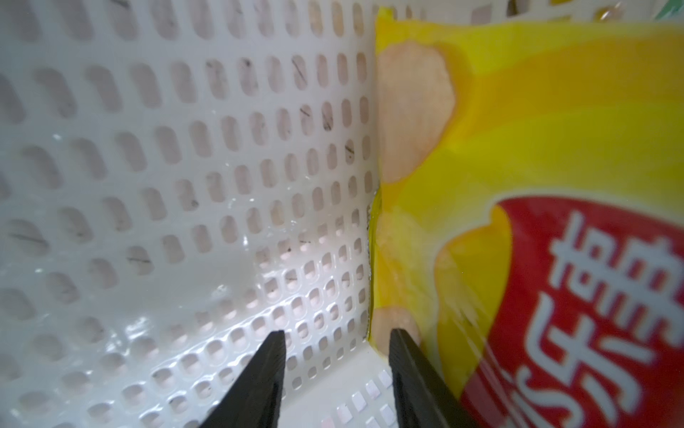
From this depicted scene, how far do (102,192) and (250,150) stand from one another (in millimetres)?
46

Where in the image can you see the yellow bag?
(536, 148)

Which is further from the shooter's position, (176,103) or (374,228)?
(374,228)

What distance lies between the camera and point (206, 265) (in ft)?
0.313

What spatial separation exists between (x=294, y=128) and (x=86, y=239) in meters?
0.076

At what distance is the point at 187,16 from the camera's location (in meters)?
0.072

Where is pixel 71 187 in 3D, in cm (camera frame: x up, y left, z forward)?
(0.6, 7.7, 6.9)

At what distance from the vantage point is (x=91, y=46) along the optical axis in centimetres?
6.3

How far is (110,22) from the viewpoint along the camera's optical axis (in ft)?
0.209

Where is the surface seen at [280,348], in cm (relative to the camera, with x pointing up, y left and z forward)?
(-4.8, 2.1, 8.7)

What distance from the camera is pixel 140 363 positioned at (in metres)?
0.092

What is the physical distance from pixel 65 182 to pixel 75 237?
0.62 inches

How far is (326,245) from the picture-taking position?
126 millimetres

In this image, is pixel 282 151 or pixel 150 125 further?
pixel 282 151

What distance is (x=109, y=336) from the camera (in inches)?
3.32

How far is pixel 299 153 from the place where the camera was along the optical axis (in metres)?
0.104

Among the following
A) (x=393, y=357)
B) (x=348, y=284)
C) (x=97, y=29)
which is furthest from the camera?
(x=348, y=284)
